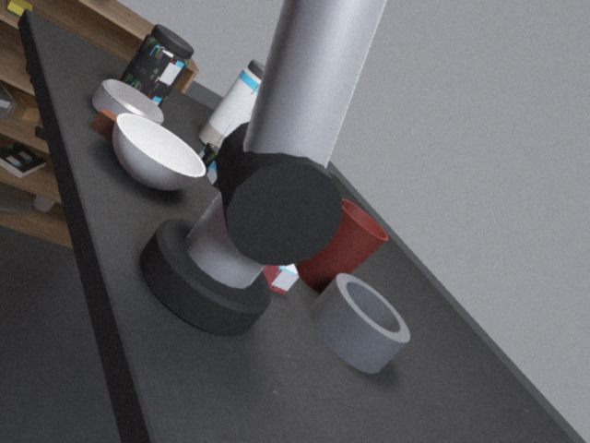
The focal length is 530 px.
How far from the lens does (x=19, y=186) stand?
1711 mm

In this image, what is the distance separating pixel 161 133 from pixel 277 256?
28.6 cm

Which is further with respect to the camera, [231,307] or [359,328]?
[359,328]

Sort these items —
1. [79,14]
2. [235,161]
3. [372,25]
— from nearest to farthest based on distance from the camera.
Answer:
[372,25]
[235,161]
[79,14]

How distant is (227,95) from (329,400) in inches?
19.60

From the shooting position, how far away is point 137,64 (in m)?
0.72

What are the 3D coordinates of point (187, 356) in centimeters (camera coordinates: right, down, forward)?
(-7.8, 9.8, 38.5)

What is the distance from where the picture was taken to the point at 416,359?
672 millimetres

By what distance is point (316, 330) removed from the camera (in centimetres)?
55.3

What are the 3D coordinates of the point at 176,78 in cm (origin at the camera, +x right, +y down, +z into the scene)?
(-16.6, -19.9, 73.9)

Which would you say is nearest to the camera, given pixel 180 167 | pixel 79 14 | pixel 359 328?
pixel 359 328

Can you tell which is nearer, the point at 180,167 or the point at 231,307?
the point at 231,307

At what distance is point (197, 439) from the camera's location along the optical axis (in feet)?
1.07

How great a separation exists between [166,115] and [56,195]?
3.808 feet

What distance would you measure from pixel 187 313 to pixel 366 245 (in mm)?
263

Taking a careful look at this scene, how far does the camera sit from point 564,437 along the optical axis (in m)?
0.81

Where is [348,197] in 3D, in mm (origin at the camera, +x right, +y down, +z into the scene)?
(121, -56, 1207)

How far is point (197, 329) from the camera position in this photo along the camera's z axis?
16.51 inches

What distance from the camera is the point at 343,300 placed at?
1.774ft

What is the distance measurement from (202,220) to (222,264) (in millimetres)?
42

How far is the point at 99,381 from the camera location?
1.50m

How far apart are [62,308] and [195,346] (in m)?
1.41

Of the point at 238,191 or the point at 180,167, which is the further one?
the point at 180,167
